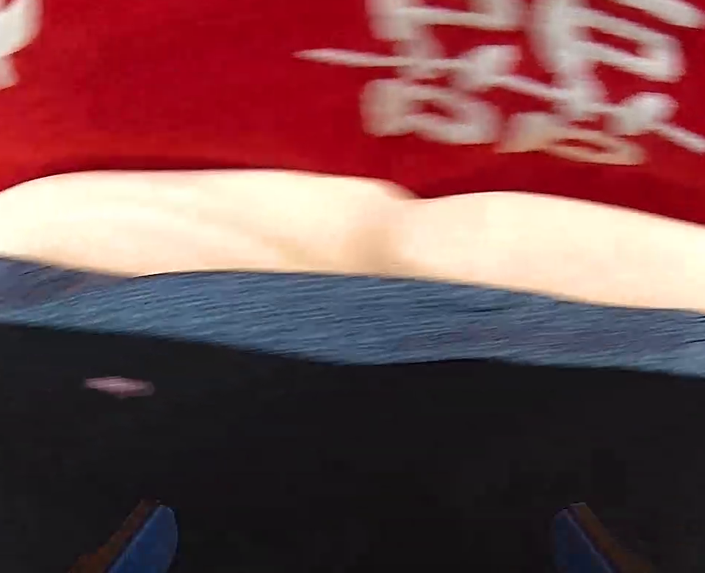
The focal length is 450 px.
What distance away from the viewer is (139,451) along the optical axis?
0.161 metres

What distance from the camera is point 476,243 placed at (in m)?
0.196

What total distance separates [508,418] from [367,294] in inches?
2.93

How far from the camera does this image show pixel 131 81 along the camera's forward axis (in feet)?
0.623

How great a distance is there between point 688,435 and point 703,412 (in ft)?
0.050

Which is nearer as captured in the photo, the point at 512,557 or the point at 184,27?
the point at 512,557

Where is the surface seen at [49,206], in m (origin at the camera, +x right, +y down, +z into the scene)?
(-0.180, -0.057, 0.227)

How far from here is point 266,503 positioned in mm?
149

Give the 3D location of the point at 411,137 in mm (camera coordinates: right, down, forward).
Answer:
(26, -69, 198)

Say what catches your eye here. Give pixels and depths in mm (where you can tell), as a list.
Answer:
- cream sheet [210, 218]: 220 mm
- dark navy pants [357, 446]: 159 mm
- red blanket [210, 20]: 169 mm
- lighter blue ribbed band [357, 306]

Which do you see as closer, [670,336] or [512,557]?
[512,557]

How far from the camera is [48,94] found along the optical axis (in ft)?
0.614

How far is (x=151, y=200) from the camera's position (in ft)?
0.741

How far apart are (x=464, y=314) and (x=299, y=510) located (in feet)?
0.331

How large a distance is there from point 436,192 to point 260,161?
0.296ft

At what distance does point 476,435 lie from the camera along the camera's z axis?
157 millimetres

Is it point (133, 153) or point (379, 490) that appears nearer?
point (379, 490)

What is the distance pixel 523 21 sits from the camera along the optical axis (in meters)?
0.143
